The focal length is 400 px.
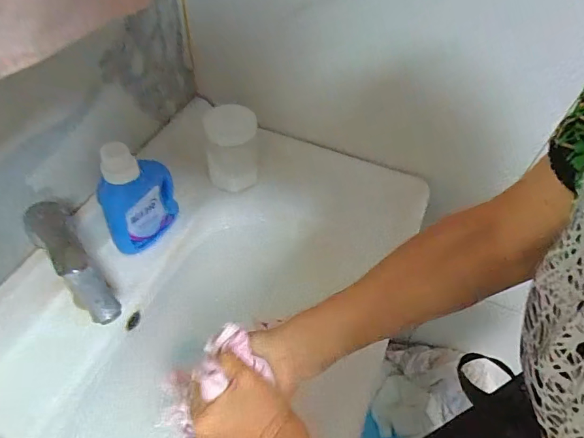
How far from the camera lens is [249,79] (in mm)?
750

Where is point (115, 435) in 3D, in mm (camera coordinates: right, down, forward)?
(-235, 287, 535)

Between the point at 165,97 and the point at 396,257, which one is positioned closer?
the point at 396,257

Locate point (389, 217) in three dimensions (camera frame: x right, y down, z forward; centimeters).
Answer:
(17.2, -0.3, 70.9)

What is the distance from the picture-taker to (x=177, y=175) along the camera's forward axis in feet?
2.425

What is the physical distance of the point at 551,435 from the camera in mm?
277

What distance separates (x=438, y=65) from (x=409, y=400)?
0.934 m

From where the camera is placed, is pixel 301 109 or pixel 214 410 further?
pixel 301 109

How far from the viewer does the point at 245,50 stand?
27.95 inches

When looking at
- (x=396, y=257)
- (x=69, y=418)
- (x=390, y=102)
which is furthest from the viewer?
(x=390, y=102)

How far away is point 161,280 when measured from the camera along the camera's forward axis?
0.655m

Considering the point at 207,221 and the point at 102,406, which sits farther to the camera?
the point at 207,221

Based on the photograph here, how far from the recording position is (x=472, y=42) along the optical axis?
58.3cm

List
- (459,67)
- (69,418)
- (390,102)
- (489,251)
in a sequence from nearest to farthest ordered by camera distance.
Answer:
1. (489,251)
2. (69,418)
3. (459,67)
4. (390,102)

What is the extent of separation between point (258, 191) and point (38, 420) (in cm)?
45.8

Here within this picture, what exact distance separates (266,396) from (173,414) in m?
0.229

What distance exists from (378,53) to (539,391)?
20.01 inches

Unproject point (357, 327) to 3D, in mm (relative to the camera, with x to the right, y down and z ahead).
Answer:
(63, 104, 386)

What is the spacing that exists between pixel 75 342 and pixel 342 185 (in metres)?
0.489

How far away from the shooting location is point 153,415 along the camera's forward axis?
567 millimetres

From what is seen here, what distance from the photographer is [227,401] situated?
14.74 inches

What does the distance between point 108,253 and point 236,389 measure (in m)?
0.341

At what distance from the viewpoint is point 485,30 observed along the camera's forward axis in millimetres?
568
